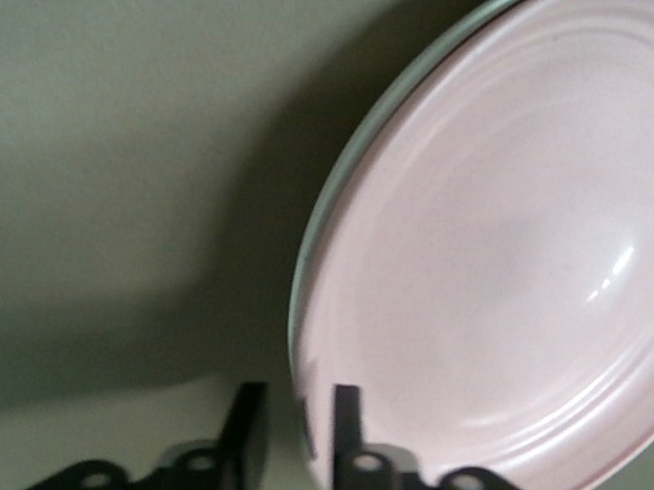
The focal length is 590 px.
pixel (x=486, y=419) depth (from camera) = 8.5 inches
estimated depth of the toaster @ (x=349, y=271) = Toaster not visible
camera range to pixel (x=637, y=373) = 9.1 inches
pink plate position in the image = (x=563, y=217)
